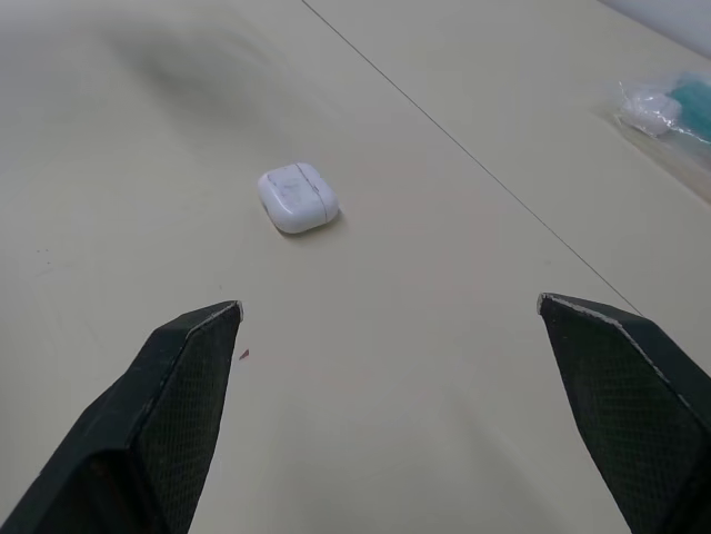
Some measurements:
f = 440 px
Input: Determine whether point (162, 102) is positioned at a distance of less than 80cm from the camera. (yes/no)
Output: Yes.
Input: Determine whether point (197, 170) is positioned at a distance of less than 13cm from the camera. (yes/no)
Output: No.
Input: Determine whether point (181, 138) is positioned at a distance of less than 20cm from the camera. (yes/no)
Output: No.
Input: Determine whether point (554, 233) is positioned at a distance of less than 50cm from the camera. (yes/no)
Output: Yes.
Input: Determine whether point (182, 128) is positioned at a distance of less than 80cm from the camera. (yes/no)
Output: Yes.
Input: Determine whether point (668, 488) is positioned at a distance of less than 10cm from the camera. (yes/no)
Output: Yes.
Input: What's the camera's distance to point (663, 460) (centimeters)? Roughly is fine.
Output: 6cm.
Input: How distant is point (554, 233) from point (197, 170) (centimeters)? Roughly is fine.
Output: 26cm.
